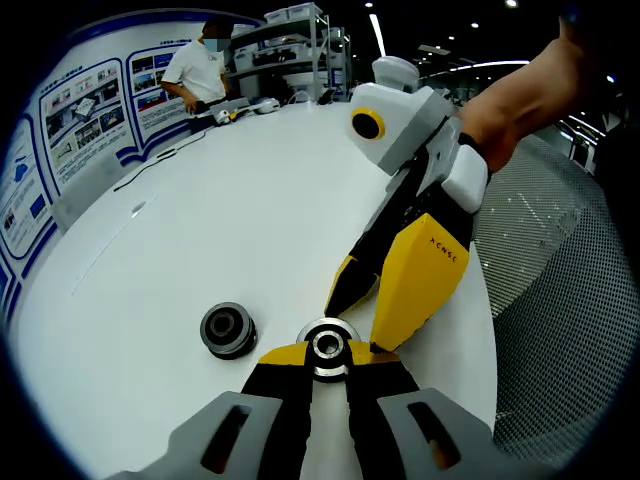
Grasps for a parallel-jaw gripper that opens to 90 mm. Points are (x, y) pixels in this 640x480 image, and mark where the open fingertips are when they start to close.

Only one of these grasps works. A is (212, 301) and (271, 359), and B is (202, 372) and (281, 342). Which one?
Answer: A

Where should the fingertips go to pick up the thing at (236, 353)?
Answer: [[202, 362], [258, 306]]

